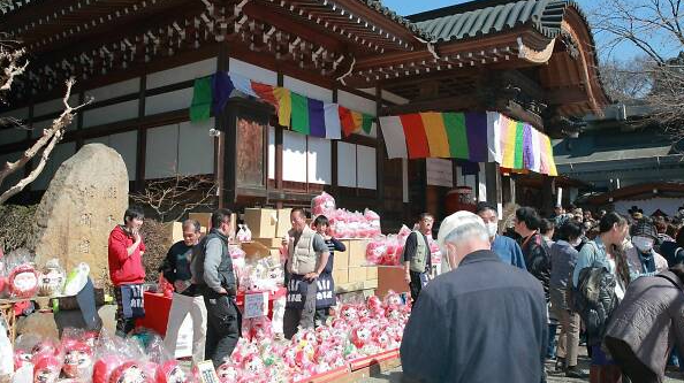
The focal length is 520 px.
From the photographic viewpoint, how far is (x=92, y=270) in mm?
7280

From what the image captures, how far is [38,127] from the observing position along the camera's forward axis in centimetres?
1212

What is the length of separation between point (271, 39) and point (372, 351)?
594 centimetres

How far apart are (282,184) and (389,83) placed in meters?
3.99

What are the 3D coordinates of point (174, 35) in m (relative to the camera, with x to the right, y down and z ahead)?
(-2.95, -2.77, 9.30)

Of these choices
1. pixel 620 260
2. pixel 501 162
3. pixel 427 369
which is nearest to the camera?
pixel 427 369

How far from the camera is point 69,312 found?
6398mm

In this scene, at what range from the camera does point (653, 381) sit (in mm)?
3262

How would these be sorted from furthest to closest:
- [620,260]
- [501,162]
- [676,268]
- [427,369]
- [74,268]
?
[501,162], [74,268], [620,260], [676,268], [427,369]

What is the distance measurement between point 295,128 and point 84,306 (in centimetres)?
492

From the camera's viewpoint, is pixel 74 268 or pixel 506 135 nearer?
pixel 74 268

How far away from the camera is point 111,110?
1070 cm

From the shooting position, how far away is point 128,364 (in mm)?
3855

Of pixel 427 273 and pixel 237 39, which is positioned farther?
pixel 237 39

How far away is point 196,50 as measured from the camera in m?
9.29

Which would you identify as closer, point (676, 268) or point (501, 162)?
point (676, 268)

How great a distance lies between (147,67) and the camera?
10097mm

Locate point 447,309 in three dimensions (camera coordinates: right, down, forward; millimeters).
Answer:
(404, 454, 1964)

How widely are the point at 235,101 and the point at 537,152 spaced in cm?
718

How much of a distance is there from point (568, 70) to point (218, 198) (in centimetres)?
927

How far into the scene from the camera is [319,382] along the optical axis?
4935mm

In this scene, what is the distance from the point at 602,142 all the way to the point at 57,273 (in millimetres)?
27011

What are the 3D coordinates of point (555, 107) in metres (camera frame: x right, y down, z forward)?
(5.60, -2.20, 13.47)
